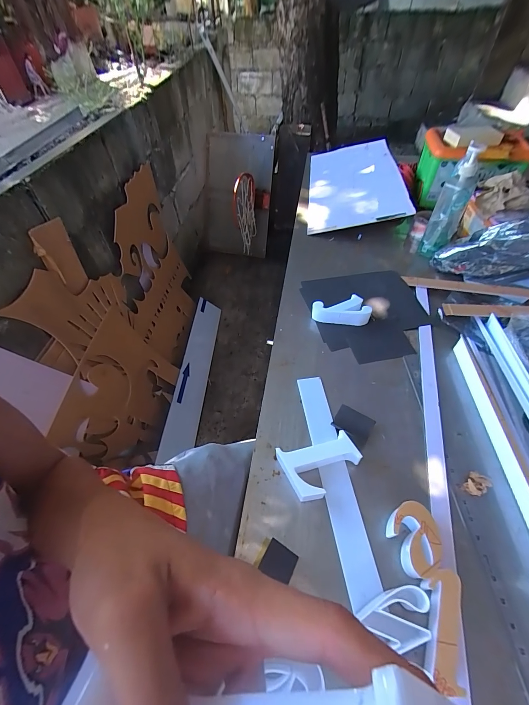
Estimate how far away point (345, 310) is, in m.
0.729
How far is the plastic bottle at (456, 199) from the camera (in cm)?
80.5
